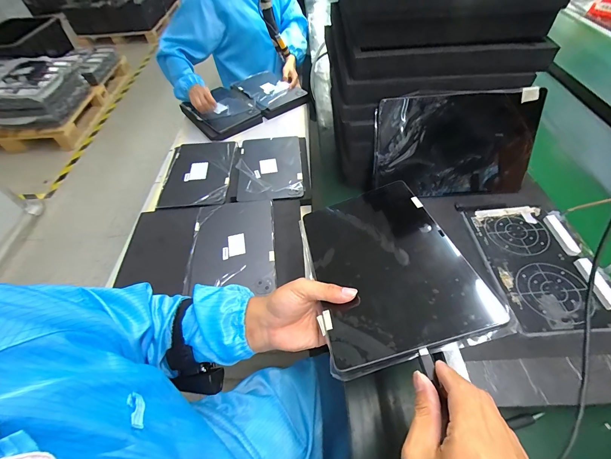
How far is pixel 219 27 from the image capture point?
96.7 centimetres

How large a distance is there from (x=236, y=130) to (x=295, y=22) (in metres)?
0.562

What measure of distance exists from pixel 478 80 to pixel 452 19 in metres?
0.097

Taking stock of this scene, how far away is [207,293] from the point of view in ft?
1.251

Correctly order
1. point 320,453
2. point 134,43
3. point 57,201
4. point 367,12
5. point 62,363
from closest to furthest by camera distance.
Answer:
point 62,363 < point 367,12 < point 320,453 < point 57,201 < point 134,43

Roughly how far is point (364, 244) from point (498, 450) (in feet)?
0.773

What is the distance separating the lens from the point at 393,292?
322 mm

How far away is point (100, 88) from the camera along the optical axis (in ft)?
5.810

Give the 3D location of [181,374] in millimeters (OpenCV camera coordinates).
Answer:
(-169, 198, 397)

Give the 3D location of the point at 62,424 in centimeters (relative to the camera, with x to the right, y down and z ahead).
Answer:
(-16.0, 12.8, 19.1)

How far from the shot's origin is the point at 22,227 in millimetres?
1198

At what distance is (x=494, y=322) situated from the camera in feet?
0.873

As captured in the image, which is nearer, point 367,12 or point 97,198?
point 367,12

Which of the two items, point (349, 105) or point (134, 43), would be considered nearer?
point (349, 105)

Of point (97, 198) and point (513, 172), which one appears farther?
point (97, 198)

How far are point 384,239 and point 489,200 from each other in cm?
25.6

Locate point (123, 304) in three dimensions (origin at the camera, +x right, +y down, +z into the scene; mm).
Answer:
(-224, 92, 358)

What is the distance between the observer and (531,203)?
0.492m

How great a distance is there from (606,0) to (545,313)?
4.473ft

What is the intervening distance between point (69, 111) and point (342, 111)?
1.847 metres

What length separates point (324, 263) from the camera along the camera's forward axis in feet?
1.253

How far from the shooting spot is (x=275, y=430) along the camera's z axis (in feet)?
1.534

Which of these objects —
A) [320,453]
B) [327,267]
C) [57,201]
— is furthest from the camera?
[57,201]
